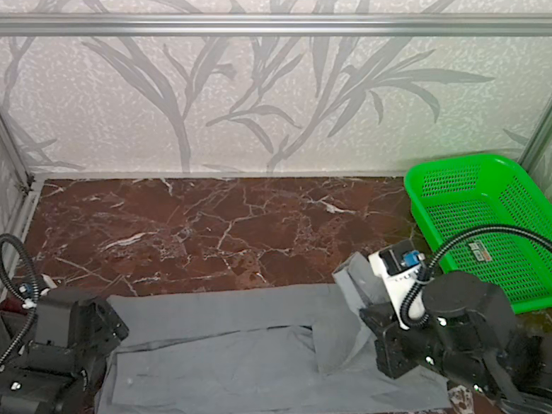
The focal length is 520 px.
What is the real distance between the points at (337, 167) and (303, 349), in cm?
51.8
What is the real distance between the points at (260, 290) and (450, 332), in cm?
58.4
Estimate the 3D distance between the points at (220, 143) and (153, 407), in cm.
61.4
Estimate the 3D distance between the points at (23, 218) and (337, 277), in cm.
83.1
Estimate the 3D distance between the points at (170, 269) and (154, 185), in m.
0.25
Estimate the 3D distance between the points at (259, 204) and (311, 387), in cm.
44.5
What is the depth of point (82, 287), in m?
1.06
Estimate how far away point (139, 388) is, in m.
0.89
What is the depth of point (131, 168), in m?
1.28
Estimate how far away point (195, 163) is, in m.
1.27
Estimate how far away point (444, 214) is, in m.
1.17
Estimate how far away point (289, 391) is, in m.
0.91
